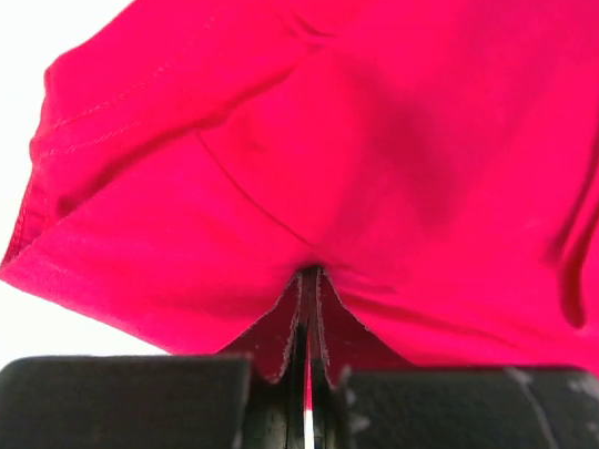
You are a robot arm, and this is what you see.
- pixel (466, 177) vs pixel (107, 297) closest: Pixel (466, 177)
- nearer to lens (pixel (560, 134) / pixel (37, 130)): Pixel (560, 134)
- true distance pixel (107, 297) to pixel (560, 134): 0.151 m
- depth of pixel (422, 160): 0.125 m
